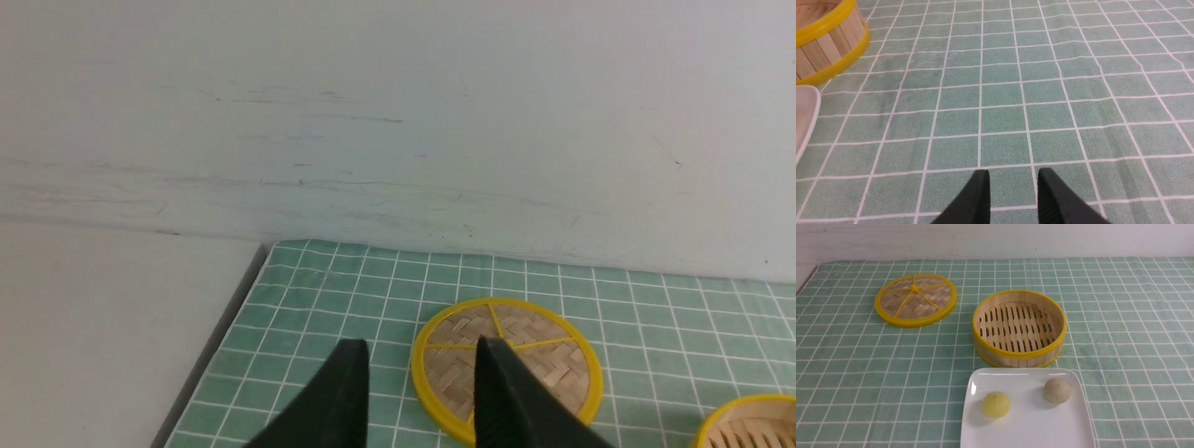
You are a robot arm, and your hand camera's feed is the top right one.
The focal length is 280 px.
**Is the basket located at (826, 46) less than 50 cm out from the lens?**
yes

**I'm wondering how far the basket located at (826, 46) is from the point at (909, 58). Answer in a sentence.**
Taking depth into account, the point at (909, 58) and the basket located at (826, 46) are 10 cm apart.

**Quick one: depth of the point at (1150, 123)? Answer in a sentence.**
The picture puts the point at (1150, 123) at a depth of 28 cm.

**Now find how far the point at (1150, 123) is from the point at (1070, 112). Answer in a sentence.**
A straight line from the point at (1070, 112) to the point at (1150, 123) would be 8 cm long.

**Distance of the point at (830, 141) relative to the point at (1166, 103)? Answer in a sentence.**
The point at (830, 141) lies at a distance from the point at (1166, 103) of about 35 cm.

